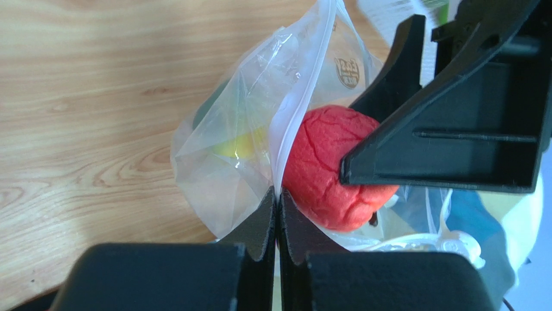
Identify the one closer to the camera: pixel (x=78, y=194) or pixel (x=493, y=238).
1. pixel (x=78, y=194)
2. pixel (x=493, y=238)
1. pixel (x=78, y=194)
what is distance of pixel (x=64, y=53) to the camera
1. 0.632 m
2. 0.389 m
3. 0.240 m
3. 0.240 m
I'd like the distance from the camera to pixel (x=359, y=152).
1. 0.230 m
2. 0.126 m
2. 0.126 m
What depth would a depth sensor at the camera report for pixel (x=500, y=74)?
1. 0.058 m
2. 0.573 m
3. 0.125 m
4. 0.267 m
3. 0.125 m
Distance of pixel (x=69, y=91) from the lens?
1. 0.127 m
2. 0.243 m
2. 0.243 m
